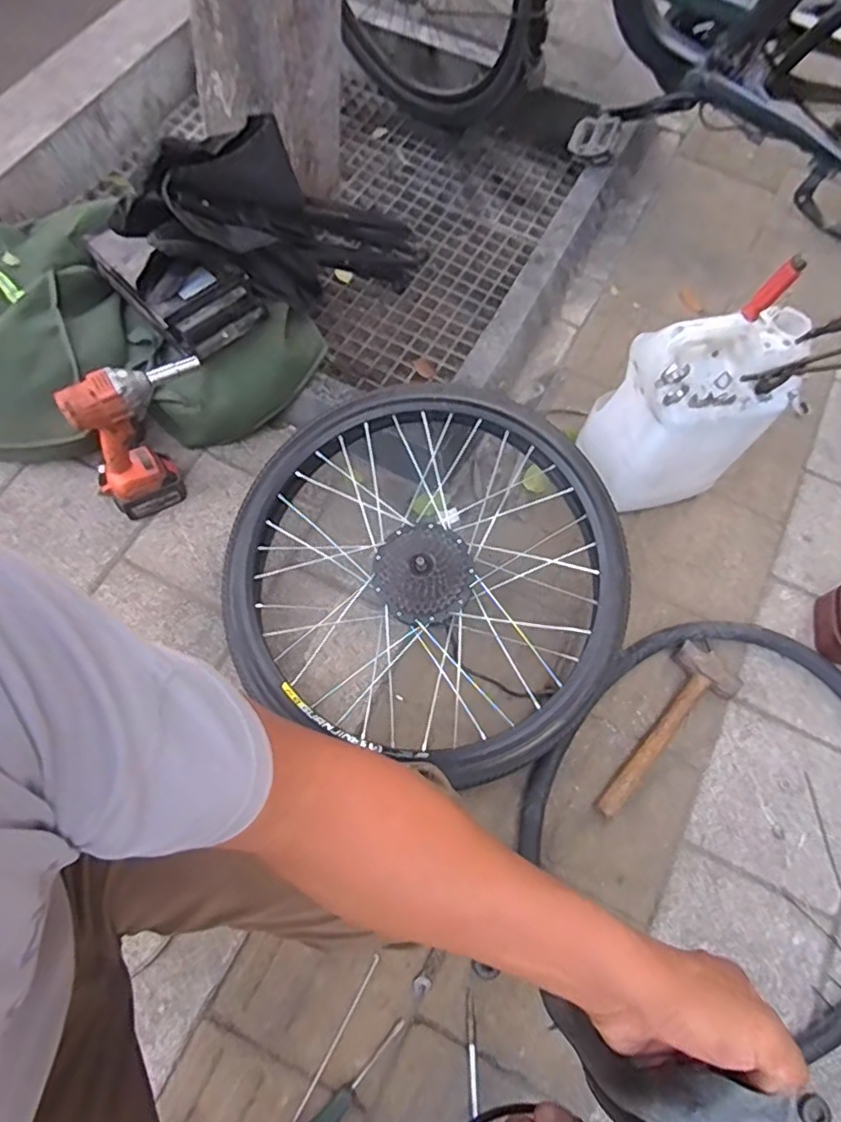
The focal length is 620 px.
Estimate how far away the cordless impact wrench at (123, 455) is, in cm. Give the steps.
Opposite edges: (130, 370), (131, 520)
Physical size across the line of sight ≈ 24.1 cm
Size in pixels = √((131 - 130)² + (520 - 370)²) = 150 px
Distance = focal length × physical size / size in pixels = 620 × 24.1 / 150 = 99.6 cm
